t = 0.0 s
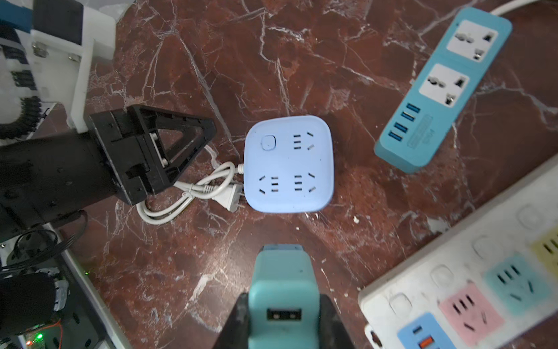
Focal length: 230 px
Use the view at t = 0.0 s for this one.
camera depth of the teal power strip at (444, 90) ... 219 mm
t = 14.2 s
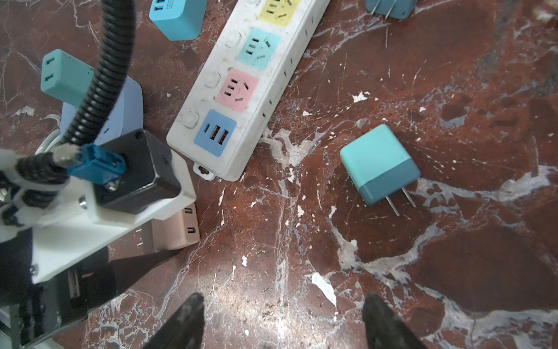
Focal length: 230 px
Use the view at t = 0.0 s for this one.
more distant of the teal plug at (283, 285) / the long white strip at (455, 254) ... the long white strip
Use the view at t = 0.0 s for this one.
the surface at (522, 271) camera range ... 181 mm
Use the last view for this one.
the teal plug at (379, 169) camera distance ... 166 mm
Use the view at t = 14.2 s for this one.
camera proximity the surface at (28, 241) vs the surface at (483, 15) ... the surface at (28, 241)
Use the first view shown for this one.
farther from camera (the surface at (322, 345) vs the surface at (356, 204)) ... the surface at (356, 204)
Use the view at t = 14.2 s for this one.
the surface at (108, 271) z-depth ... 149 mm
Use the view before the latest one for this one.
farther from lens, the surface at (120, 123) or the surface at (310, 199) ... the surface at (310, 199)
